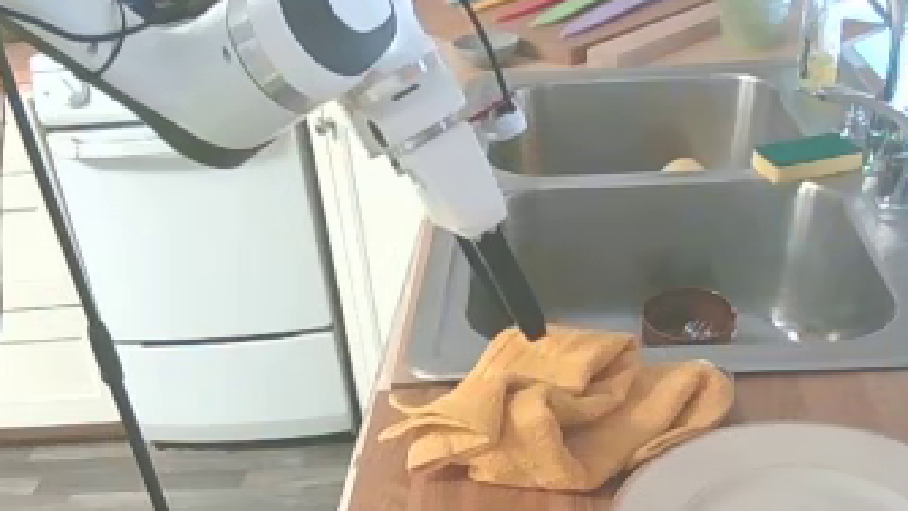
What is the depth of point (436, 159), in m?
0.735
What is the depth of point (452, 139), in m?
0.736
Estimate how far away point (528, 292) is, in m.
0.805
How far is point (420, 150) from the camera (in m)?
0.738
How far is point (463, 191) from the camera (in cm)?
73.7
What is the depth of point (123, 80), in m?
0.701
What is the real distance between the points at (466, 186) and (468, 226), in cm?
2.8
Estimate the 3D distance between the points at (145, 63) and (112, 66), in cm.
2.7
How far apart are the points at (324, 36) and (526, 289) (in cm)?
24.0
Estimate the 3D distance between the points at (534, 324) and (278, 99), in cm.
25.4
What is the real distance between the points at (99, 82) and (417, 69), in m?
0.223
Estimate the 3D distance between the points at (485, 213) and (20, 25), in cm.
31.7
